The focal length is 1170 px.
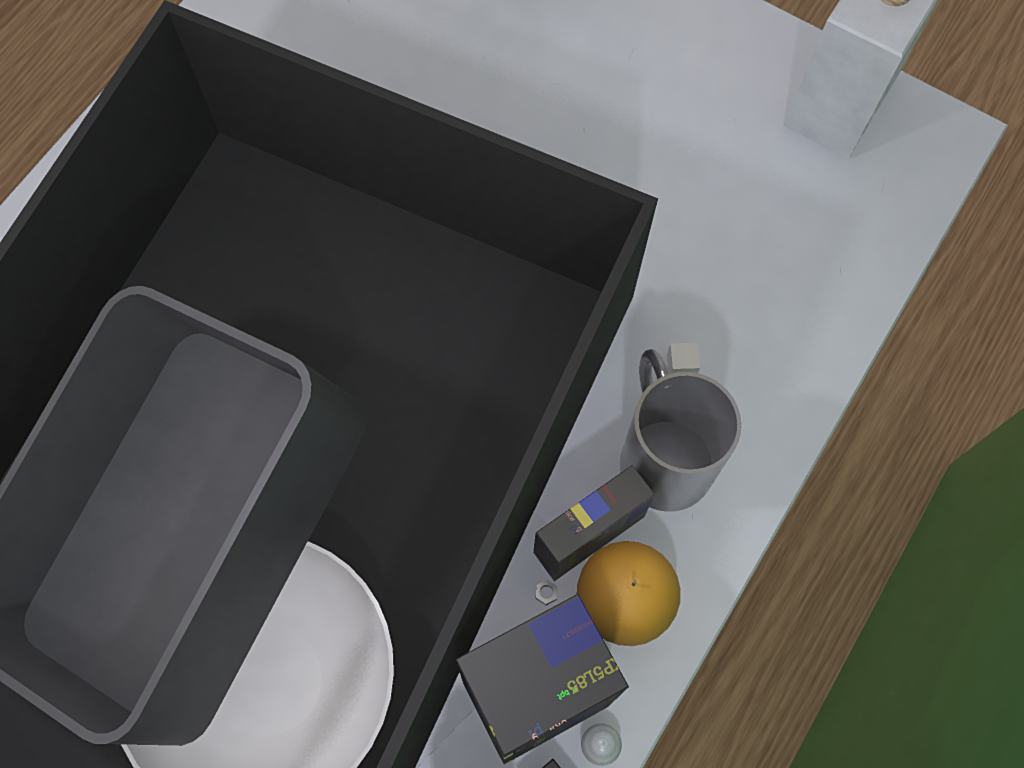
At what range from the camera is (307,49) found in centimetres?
106.5

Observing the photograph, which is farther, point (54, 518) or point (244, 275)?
point (244, 275)

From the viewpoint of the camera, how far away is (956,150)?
103.4 cm

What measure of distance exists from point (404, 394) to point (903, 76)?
538mm

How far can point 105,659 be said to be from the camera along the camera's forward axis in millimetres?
815

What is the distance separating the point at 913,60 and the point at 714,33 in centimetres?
98.9

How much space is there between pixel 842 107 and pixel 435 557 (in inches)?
19.67

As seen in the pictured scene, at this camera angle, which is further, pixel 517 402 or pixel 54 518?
pixel 517 402

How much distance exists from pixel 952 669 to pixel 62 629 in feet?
2.587

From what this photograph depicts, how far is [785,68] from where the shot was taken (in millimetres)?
1062

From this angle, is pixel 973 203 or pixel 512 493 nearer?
pixel 512 493

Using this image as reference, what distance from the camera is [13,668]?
75.8cm

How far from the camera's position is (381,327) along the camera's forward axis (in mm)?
969

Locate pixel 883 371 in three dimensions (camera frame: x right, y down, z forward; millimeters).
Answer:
(550, -19, 1732)

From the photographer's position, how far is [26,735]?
2.812ft

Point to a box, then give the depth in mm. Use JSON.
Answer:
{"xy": [592, 522], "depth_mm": 842}

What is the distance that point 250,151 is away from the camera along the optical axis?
1.025m

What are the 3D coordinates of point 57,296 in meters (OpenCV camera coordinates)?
(-0.346, -0.067, 0.891)

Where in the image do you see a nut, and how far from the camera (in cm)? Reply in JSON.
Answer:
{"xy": [549, 585], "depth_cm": 89.0}
